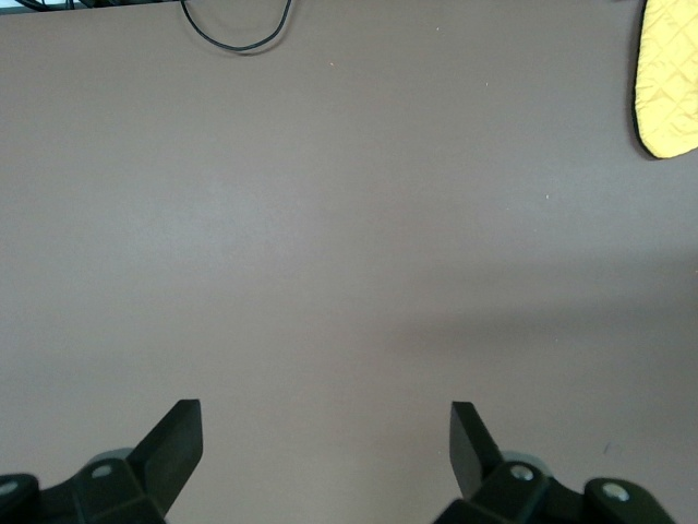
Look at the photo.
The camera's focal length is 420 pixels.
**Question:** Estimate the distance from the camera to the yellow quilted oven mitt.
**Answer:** Approx. 58 cm.

